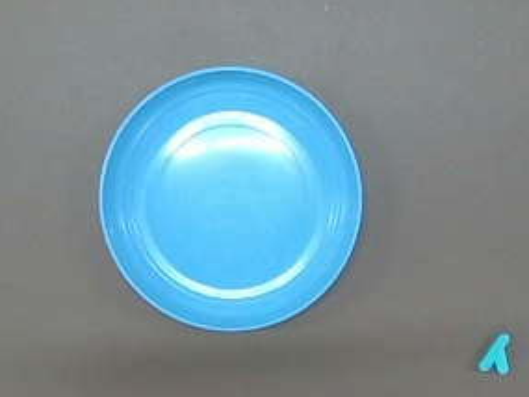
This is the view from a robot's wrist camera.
Is the blue plate seen at <229, 180>'s width under 30 centimetres? (Y/N)
Answer: Y.
